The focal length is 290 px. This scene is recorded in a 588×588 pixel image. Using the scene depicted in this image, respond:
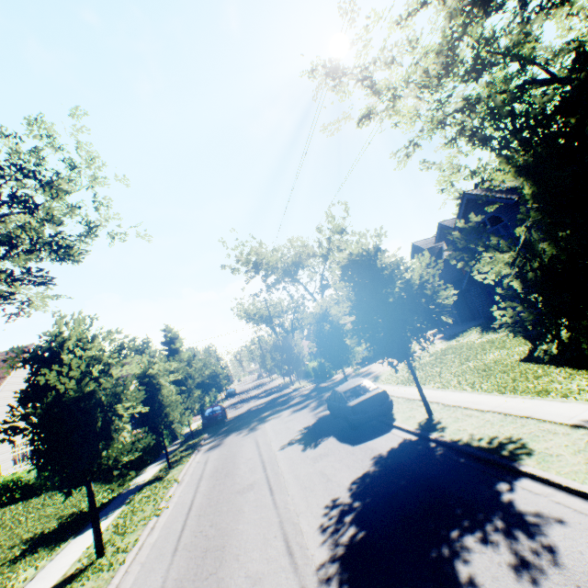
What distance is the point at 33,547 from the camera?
35.8 feet

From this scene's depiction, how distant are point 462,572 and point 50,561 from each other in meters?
12.2

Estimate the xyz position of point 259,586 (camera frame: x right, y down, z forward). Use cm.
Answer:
(-62, 527, 530)

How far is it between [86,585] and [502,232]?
921 inches

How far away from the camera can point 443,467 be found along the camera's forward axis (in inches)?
280

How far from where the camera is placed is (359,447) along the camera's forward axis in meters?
10.1

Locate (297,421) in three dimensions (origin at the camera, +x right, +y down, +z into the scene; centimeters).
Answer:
(19, 749, 1730)

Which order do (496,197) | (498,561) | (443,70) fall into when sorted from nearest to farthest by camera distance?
(498,561), (443,70), (496,197)

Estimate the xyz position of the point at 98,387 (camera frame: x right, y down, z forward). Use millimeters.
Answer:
(-5670, 2708, 8539)

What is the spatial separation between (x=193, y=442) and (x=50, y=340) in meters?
15.5

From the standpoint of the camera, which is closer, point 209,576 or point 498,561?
point 498,561

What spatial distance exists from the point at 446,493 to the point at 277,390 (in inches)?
1336

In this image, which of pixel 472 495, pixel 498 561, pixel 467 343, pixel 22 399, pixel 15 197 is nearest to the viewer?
pixel 498 561

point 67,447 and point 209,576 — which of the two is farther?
point 67,447

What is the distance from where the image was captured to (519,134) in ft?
15.9

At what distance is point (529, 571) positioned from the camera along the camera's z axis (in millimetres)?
3896

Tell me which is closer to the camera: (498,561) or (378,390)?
(498,561)

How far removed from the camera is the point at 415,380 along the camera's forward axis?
10648 millimetres

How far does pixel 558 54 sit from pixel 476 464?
38.4 feet

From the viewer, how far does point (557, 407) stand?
7.86 m

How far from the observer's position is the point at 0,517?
49.6 feet

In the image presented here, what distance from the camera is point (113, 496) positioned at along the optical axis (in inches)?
575

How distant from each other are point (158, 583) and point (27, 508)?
15.7m
